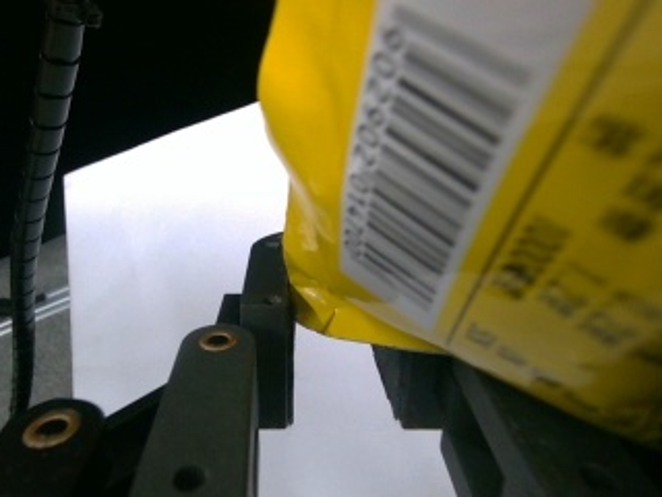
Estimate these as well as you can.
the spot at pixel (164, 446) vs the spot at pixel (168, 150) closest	spot at pixel (164, 446)
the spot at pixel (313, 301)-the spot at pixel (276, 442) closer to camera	spot at pixel (313, 301)
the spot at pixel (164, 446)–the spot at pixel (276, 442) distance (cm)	16.2
